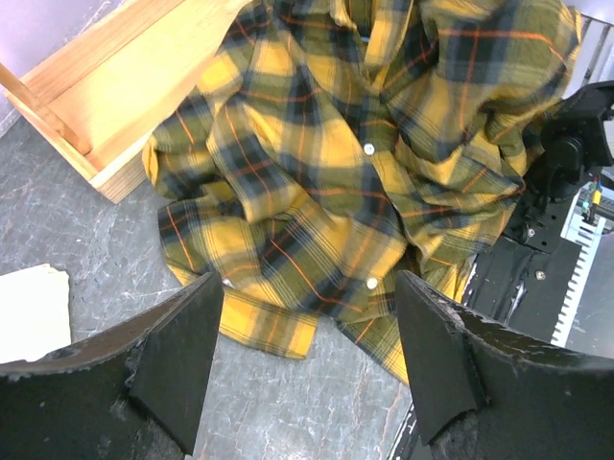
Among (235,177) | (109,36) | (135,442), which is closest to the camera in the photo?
(135,442)

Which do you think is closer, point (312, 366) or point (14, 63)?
point (312, 366)

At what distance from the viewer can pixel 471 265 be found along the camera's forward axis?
1.540ft

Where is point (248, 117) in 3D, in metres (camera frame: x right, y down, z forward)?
(-0.070, -0.123, 0.412)

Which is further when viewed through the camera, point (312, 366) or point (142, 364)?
point (312, 366)

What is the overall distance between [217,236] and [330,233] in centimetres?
13.8

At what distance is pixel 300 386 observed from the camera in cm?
43.2

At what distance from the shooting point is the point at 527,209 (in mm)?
474

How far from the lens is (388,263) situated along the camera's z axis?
1.324ft

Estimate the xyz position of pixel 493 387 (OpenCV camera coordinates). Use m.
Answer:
(0.033, 0.029, 0.068)

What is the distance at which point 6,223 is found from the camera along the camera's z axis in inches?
20.48

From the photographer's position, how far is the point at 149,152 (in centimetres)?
44.0

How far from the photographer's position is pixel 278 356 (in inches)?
17.47

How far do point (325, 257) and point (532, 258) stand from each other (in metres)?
0.26

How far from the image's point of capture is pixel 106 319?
18.42 inches

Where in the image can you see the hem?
(270, 321)

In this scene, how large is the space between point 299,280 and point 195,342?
31.7cm

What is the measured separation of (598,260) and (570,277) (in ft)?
0.15
